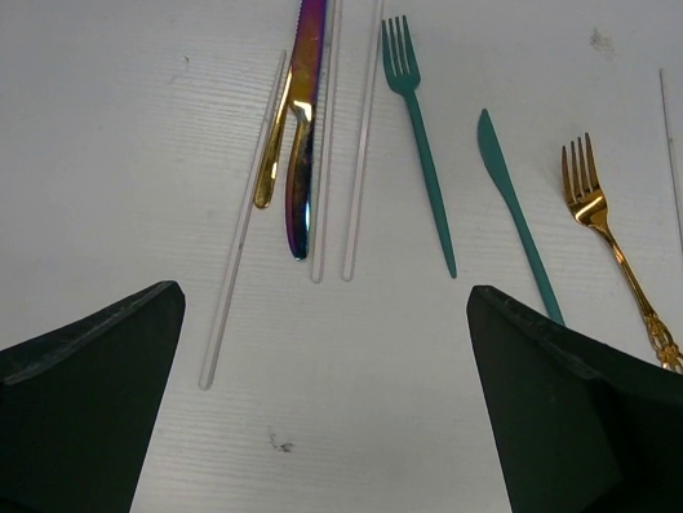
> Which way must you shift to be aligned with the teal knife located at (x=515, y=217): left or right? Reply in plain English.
With respect to the fingers, the teal knife located at (x=515, y=217) is located on the right.
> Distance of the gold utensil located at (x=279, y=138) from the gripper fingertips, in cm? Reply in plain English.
The gold utensil located at (x=279, y=138) sits 20.8 centimeters from the gripper's fingertips.
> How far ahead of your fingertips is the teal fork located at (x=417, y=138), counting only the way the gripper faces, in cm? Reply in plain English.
Only counting the approach direction, the teal fork located at (x=417, y=138) is forward of the fingertip plane by 18.6 centimeters.
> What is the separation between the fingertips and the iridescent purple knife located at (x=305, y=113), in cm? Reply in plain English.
Distance from the fingertips to the iridescent purple knife located at (x=305, y=113): 21.2 centimeters.
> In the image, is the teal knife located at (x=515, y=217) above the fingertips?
Yes.
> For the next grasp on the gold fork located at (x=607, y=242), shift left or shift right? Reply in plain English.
To reach the gold fork located at (x=607, y=242), the hand has to go right.
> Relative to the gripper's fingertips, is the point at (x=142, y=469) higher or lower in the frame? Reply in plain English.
The point at (x=142, y=469) is lower in the frame.
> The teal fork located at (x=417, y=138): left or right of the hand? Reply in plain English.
The teal fork located at (x=417, y=138) lies to the gripper's right.
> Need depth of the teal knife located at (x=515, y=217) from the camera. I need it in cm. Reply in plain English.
The distance from the camera to the teal knife located at (x=515, y=217) is 34.5 centimeters.
